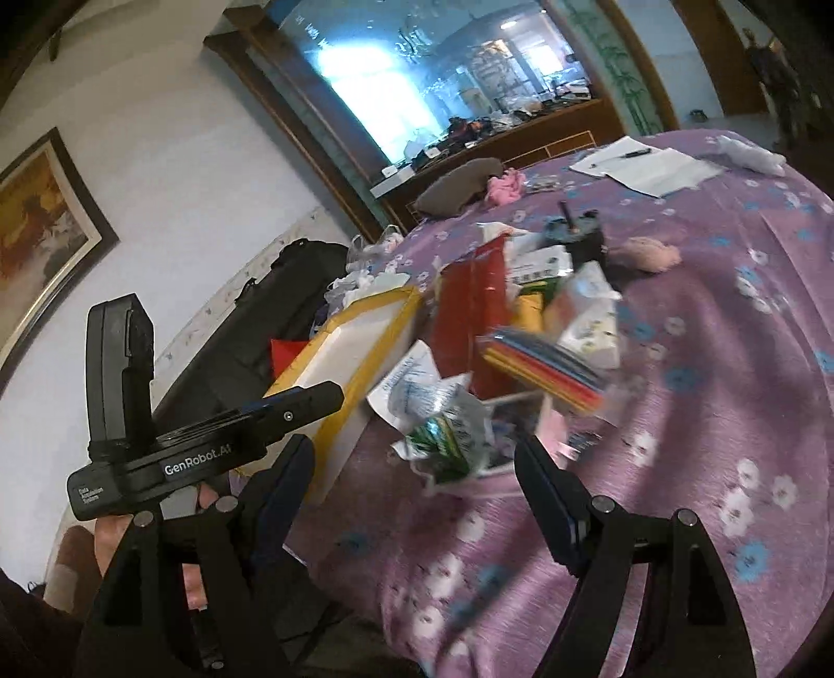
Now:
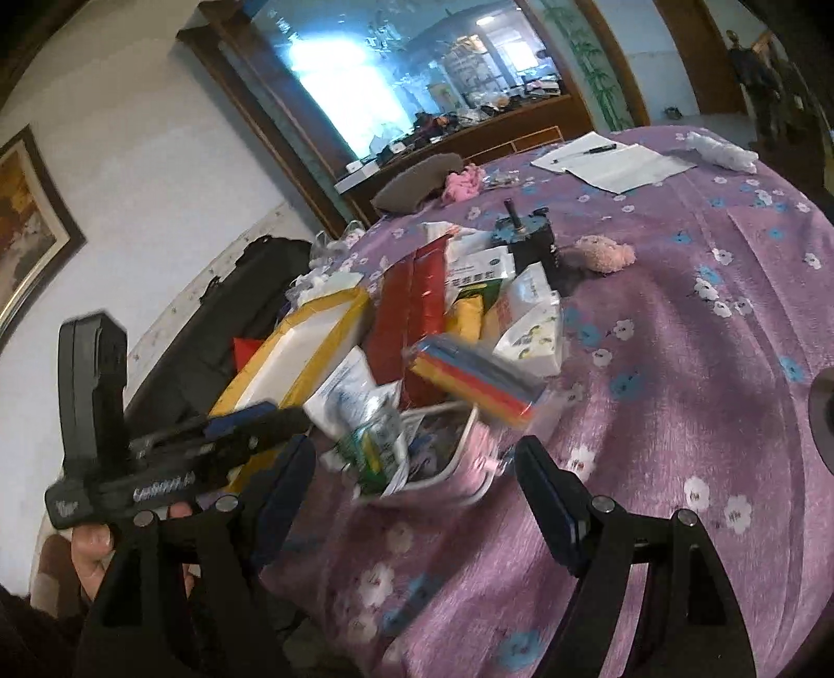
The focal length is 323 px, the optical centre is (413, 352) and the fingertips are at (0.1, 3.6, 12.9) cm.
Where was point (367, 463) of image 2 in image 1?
[449, 450]
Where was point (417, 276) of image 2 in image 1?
[478, 273]
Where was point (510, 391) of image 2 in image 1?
[580, 380]
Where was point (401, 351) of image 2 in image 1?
[466, 345]
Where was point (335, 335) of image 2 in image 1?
[390, 332]
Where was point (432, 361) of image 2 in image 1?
[504, 352]
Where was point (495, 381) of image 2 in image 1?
[567, 370]
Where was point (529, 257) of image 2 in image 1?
[583, 257]
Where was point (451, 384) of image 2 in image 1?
[524, 374]
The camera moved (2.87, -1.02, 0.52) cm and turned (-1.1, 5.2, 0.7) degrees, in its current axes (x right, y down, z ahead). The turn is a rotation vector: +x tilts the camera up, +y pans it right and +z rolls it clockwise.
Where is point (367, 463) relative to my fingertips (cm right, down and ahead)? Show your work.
In image 1: (449, 450)
Lens distortion: small
Without the rotation = (449, 450) rotated by (1.1, -5.2, -0.7) degrees = (421, 442)
Parallax in x = 421 − 367 = 54 px
Pixels from centre = 421 − 413 = 8 px
Depth = (focal length × move right − pixels from centre × move ahead) ÷ parallax = (323 × 2.87 − 8 × 0.52) ÷ 54 = (927.01 − 4.16) ÷ 54 = 922.85 ÷ 54 = 17.1 cm
Right of the camera ≈ -2.5 cm
Down from the camera ≈ 6.2 cm
From the fingertips = (right, down, depth) − fingertips = (-2.5, 6.2, 17.1) − (0.1, 3.6, 12.9) = (-2.6, 2.6, 4.2) cm
Between the fingers? no
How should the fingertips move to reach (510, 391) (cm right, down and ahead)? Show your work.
In image 1: (580, 380)
Lens distortion: too large to triangulate
Depth by eye ≈ 15.7 cm
Right of the camera ≈ 4.9 cm
Down from the camera ≈ 2.0 cm
From the fingertips = (right, down, depth) − fingertips = (4.9, 2.0, 15.7) − (0.1, 3.6, 12.9) = (4.8, -1.6, 2.8) cm
Between the fingers? no
